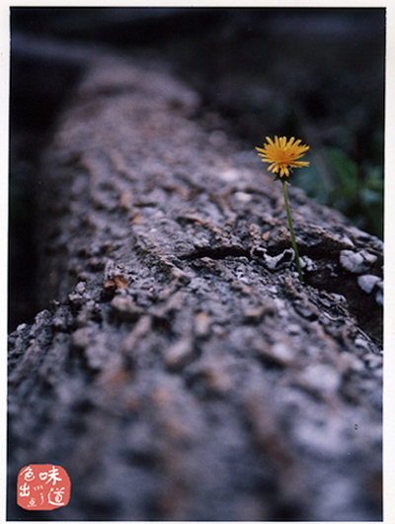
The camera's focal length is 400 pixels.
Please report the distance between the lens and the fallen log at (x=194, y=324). 0.358 metres
